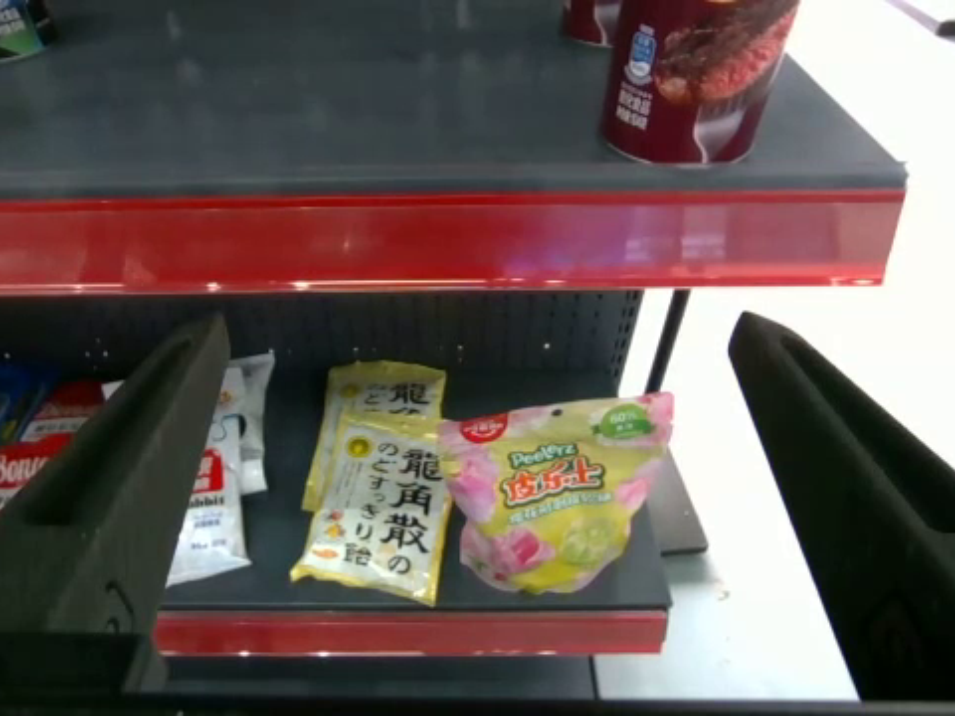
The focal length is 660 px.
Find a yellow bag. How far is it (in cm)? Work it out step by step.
Position in the image: (379, 496)
Edges: (327, 492), (446, 515)
Size in the image = √((446 - 327)² + (515 - 492)²) = 121 px
True size ≈ 11.6 cm
Depth = focal length × true size / size in the image = 660 × 11.6 / 121 = 63.3 cm
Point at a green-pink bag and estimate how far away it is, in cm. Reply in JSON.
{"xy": [558, 488], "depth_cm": 52.2}
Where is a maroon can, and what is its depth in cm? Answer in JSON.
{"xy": [697, 72], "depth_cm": 24.7}
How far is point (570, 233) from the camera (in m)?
0.270
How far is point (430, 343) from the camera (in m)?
0.769
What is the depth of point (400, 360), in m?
0.783
